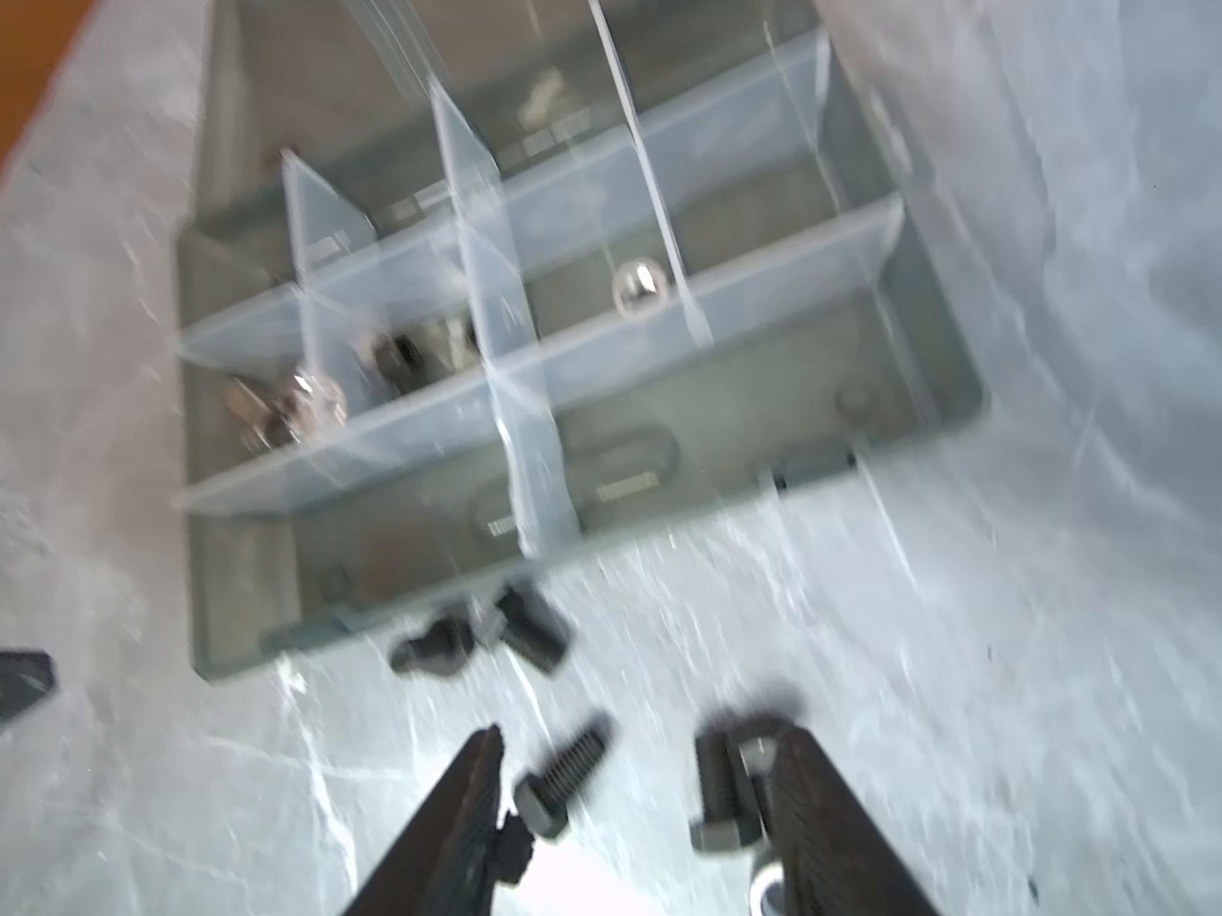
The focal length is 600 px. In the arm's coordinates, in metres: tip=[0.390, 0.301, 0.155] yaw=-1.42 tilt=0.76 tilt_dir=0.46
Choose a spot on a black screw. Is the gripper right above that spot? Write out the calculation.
Black screw: pixel (547, 792)
Where the gripper would land: (737, 656)
Gap right in the picture ≈ -0.068 m
Gap up in the picture ≈ -0.043 m
Picture right, in the arm's axes = (cos(yaw), sin(yaw)) = (cos(-1.42), sin(-1.42)) = (0.150, -0.989)
Picture up, in the arm's axes = (-sin(yaw), cos(yaw)) = (0.989, 0.150)
Move = gap right × picture right + gap up × picture up = -0.068 × (0.150, -0.989) + (-0.043) × (0.989, 0.150) = (-0.053, 0.061) m
New position = tip + move = (0.390, 0.301) + (-0.053, 0.061) = (0.337, 0.362) m
Distance to move = √((-0.053)² + 0.061²) = 0.081 m
Lined up (within 0.02 m)? 0.081 ≥ 0.02, so no
